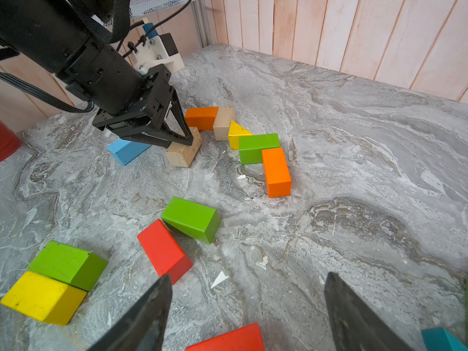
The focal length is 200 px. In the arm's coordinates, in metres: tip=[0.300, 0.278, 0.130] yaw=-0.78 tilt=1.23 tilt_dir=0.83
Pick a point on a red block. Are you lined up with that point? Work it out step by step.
Red block: at (170, 261)
Where the gripper would land if lowered vertically: (263, 327)
Gap right in the picture ≈ -0.088 m
Gap up in the picture ≈ 0.046 m
Picture right, in the arm's axes = (cos(yaw), sin(yaw)) = (cos(-0.78), sin(-0.78)) = (0.711, -0.703)
Picture up, in the arm's axes = (-sin(yaw), cos(yaw)) = (0.703, 0.711)
Move = gap right × picture right + gap up × picture up = -0.088 × (0.711, -0.703) + 0.046 × (0.703, 0.711) = (-0.030, 0.095) m
New position = tip + move = (0.300, 0.278) + (-0.030, 0.095) = (0.270, 0.373) m
Length of the move = √((-0.030)² + 0.095²) = 0.100 m
Lined up (within 0.02 m)? 0.100 ≥ 0.02, so no
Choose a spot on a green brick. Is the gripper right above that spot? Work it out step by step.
Green brick: at (75, 266)
Where the gripper would land if lowered vertically: (263, 327)
Gap right in the picture ≈ -0.188 m
Gap up in the picture ≈ 0.043 m
Picture right, in the arm's axes = (cos(yaw), sin(yaw)) = (cos(-0.78), sin(-0.78)) = (0.711, -0.703)
Picture up, in the arm's axes = (-sin(yaw), cos(yaw)) = (0.703, 0.711)
Move = gap right × picture right + gap up × picture up = -0.188 × (0.711, -0.703) + 0.043 × (0.703, 0.711) = (-0.103, 0.163) m
New position = tip + move = (0.300, 0.278) + (-0.103, 0.163) = (0.197, 0.441) m
Length of the move = √((-0.103)² + 0.163²) = 0.193 m
Lined up (within 0.02 m)? 0.193 ≥ 0.02, so no
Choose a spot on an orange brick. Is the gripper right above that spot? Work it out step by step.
Orange brick: at (277, 176)
Where the gripper would land if lowered vertically: (263, 327)
Gap right in the picture ≈ 0.026 m
Gap up in the picture ≈ 0.141 m
Picture right, in the arm's axes = (cos(yaw), sin(yaw)) = (cos(-0.78), sin(-0.78)) = (0.711, -0.703)
Picture up, in the arm's axes = (-sin(yaw), cos(yaw)) = (0.703, 0.711)
Move = gap right × picture right + gap up × picture up = 0.026 × (0.711, -0.703) + 0.141 × (0.703, 0.711) = (0.118, 0.082) m
New position = tip + move = (0.300, 0.278) + (0.118, 0.082) = (0.418, 0.360) m
Length of the move = √(0.118² + 0.082²) = 0.144 m
Lined up (within 0.02 m)? 0.144 ≥ 0.02, so no
